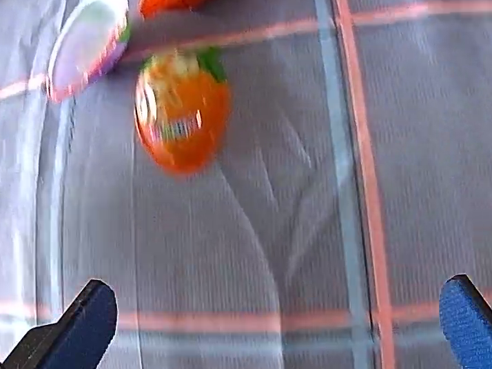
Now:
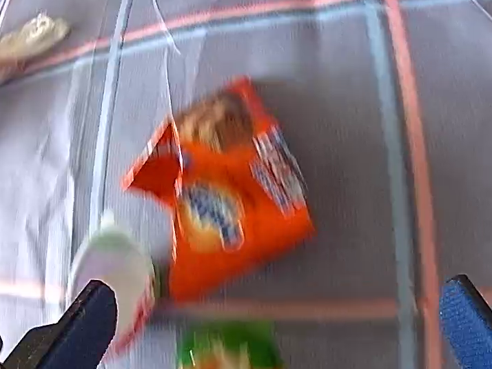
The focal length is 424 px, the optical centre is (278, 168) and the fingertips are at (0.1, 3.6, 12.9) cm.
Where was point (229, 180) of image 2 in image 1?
out of view
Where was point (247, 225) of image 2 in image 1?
out of view
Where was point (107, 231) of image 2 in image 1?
[90, 1]
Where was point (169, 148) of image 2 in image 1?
out of view
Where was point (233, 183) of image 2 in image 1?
out of view
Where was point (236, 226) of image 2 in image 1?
out of view
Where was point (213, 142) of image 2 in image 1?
out of view
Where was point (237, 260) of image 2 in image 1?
out of view
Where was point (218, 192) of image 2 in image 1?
out of view
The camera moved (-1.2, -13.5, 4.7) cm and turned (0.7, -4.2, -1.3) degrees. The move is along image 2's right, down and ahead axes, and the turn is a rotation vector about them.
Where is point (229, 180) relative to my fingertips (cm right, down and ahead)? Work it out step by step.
Match in image 1: out of view, so can't triangulate
Depth ≈ 16.6 cm
Right of the camera = (x − centre x) × depth ÷ focal length = (229 − 278) × 16.6 ÷ 424 = -1.9 cm
Down from the camera = (y − centre y) × depth ÷ focal length = (180 − 168) × 16.6 ÷ 424 = 0.5 cm
Offset = (right, down, depth) − fingertips = (-1.9, 0.5, 16.6) − (0.1, 3.6, 12.9) = (-2.0, -3.1, 3.7) cm
If I closed now, would that point be between the fingertips? no
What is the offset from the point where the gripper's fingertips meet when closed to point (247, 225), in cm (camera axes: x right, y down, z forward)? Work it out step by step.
Match in image 1: out of view, so can't triangulate
Depth ≈ 16.7 cm
Right of the camera = (x − centre x) × depth ÷ focal length = (247 − 278) × 16.7 ÷ 424 = -1.2 cm
Down from the camera = (y − centre y) × depth ÷ focal length = (225 − 168) × 16.7 ÷ 424 = 2.2 cm
Offset = (right, down, depth) − fingertips = (-1.2, 2.2, 16.7) − (0.1, 3.6, 12.9) = (-1.3, -1.4, 3.8) cm
If I closed now, would that point be between the fingertips? no
